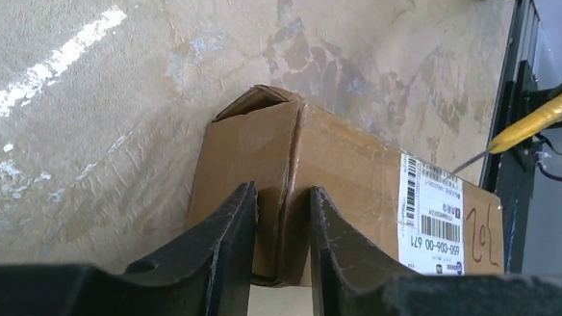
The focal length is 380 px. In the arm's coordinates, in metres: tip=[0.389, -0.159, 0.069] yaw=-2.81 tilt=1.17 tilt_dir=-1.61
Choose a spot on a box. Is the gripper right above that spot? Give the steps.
Box: at (271, 138)
Spot straight below the gripper: (281, 193)
Gap right in the image ≈ -0.003 m
Gap up in the image ≈ 0.022 m
Image right, in the arm's axes = (cos(yaw), sin(yaw)) = (cos(-2.81), sin(-2.81)) = (-0.946, -0.326)
Image up, in the arm's axes = (-sin(yaw), cos(yaw)) = (0.326, -0.946)
Move = gap right * image right + gap up * image up = -0.003 * (-0.946, -0.326) + 0.022 * (0.326, -0.946) = (0.010, -0.020) m
Target = tip + move = (0.389, -0.159) + (0.010, -0.020) = (0.399, -0.179) m
Length of the move = sqrt(0.010^2 + (-0.020)^2) = 0.022 m
Lined up (within 0.02 m)? 0.022 >= 0.02, so no
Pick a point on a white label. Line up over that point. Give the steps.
White label: at (429, 229)
Spot straight below the gripper: (281, 193)
Gap right in the image ≈ 0.104 m
Gap up in the image ≈ -0.019 m
Image right, in the arm's axes = (cos(yaw), sin(yaw)) = (cos(-2.81), sin(-2.81)) = (-0.946, -0.326)
Image up, in the arm's axes = (-sin(yaw), cos(yaw)) = (0.326, -0.946)
Move = gap right * image right + gap up * image up = 0.104 * (-0.946, -0.326) + (-0.019) * (0.326, -0.946) = (-0.105, -0.016) m
Target = tip + move = (0.389, -0.159) + (-0.105, -0.016) = (0.284, -0.175) m
Length of the move = sqrt((-0.105)^2 + (-0.016)^2) = 0.106 m
Lined up to begin with (within 0.02 m)? 0.106 >= 0.02, so no
